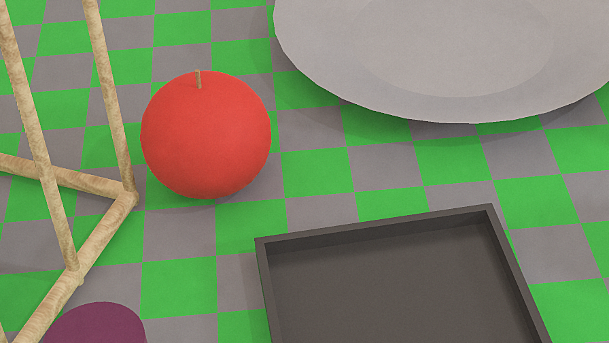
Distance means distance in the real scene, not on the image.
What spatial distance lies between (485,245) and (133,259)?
17.4 centimetres

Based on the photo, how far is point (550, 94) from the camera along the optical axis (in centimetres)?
56.4

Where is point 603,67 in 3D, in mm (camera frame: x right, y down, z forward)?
(168, -59, 573)

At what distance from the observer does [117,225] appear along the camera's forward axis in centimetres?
51.5

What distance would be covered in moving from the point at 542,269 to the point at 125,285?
0.20m

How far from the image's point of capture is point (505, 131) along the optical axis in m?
0.57

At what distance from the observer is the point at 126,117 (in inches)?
23.20

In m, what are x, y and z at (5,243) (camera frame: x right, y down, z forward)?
(-0.152, 0.036, 0.518)

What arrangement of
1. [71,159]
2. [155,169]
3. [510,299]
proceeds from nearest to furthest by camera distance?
[510,299] → [155,169] → [71,159]

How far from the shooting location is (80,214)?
1.744 feet

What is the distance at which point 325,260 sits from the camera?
1.628 ft

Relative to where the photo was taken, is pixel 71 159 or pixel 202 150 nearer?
pixel 202 150

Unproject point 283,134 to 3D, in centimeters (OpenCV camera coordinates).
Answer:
(-1.2, -2.1, 57.2)

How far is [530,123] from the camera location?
22.44 inches

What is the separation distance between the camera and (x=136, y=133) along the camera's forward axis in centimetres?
57.8

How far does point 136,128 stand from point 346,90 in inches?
4.80

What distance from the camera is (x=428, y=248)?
1.637 feet

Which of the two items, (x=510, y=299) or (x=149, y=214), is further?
(x=149, y=214)

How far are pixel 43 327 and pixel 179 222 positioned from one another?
9.2cm

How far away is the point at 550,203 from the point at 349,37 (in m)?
0.18

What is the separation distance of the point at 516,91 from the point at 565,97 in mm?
36

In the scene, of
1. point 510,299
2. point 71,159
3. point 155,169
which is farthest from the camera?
point 71,159
